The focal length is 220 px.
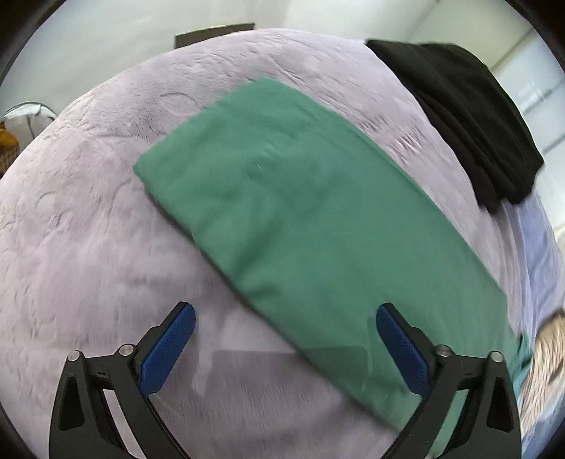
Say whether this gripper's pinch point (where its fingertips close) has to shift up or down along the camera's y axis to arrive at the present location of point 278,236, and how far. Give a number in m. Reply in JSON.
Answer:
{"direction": "up", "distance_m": 0.037}

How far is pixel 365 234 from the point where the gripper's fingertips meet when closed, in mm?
65

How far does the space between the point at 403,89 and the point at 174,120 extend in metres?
0.341

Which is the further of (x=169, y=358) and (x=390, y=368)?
(x=390, y=368)

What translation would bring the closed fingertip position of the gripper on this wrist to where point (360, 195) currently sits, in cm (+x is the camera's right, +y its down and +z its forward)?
(5.2, -6.5, 0.7)

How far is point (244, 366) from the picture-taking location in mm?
94

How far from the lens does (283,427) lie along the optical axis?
87mm

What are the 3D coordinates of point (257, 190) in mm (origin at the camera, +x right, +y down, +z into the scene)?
(-13, -26, 112)

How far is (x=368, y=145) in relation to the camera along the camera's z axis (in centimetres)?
15.3

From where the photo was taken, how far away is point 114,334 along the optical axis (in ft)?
0.258

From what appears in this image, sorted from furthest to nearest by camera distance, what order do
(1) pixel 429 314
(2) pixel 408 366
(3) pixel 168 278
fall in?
1. (1) pixel 429 314
2. (3) pixel 168 278
3. (2) pixel 408 366

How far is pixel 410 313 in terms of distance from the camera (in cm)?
12.8

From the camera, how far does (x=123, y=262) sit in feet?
0.295

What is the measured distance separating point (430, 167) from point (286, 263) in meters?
0.208

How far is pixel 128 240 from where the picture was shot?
0.307 feet

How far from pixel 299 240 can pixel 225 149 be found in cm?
6.5

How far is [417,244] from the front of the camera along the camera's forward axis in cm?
14.5

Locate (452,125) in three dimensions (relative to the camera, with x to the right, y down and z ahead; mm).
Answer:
(286, -194, 244)

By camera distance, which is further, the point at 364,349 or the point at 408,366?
the point at 364,349

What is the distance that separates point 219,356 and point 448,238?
0.693 feet

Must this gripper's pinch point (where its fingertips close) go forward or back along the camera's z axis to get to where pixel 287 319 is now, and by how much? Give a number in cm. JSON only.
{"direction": "back", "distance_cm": 2.6}

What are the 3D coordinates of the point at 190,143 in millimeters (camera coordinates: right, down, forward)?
(-52, -55, 107)

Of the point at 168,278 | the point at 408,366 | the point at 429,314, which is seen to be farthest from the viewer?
the point at 429,314

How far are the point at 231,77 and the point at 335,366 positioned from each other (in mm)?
210

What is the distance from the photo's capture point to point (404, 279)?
0.133 m

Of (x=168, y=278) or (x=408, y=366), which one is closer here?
(x=408, y=366)

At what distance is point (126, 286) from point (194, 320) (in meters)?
0.040
